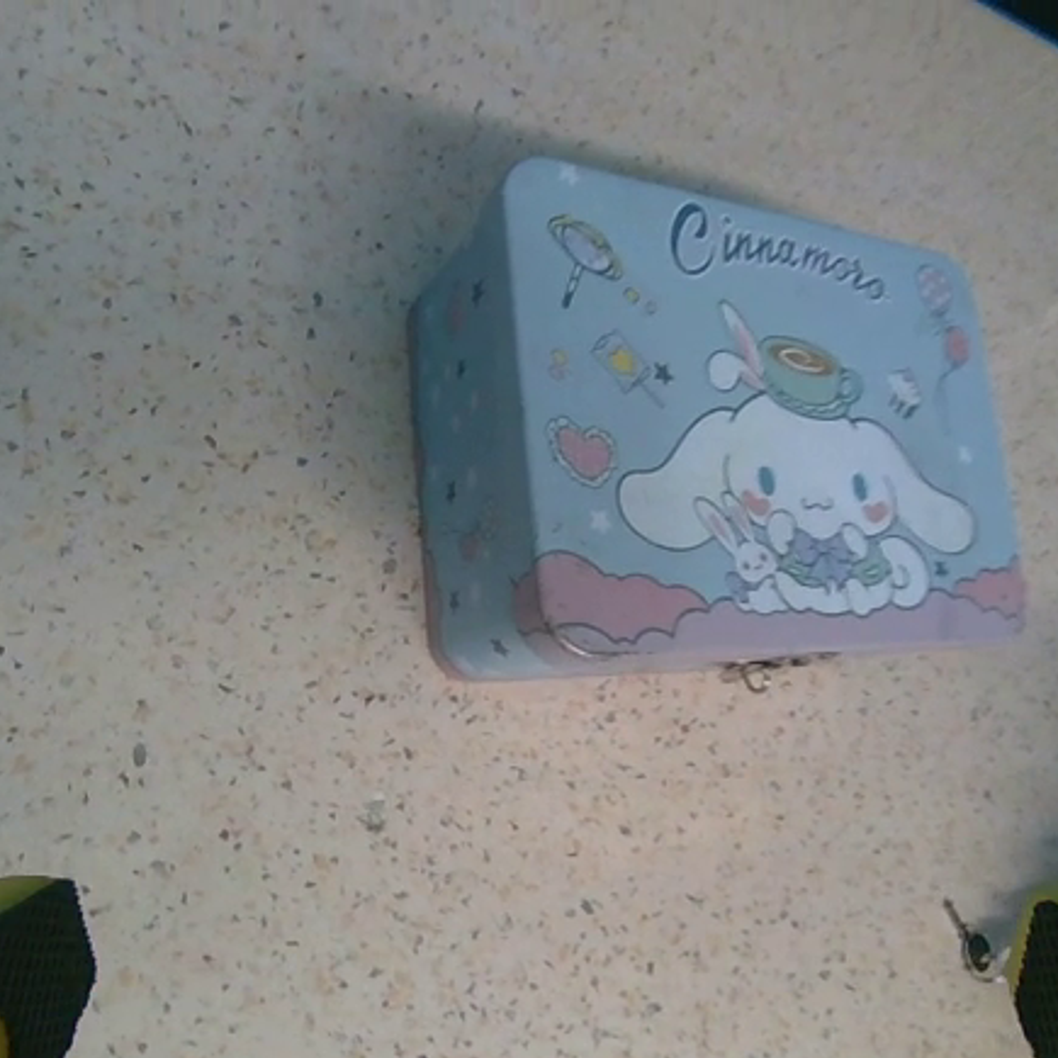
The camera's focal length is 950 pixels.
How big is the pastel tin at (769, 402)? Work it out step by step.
Physical span ~ 18.4 cm
Edge pixels: (417, 427), (989, 387)
Span in pixels = sqrt((989 - 417)**2 + (427 - 387)**2) = 573 px
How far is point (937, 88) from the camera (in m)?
0.465
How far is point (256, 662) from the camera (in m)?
0.255
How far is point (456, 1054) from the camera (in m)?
0.258
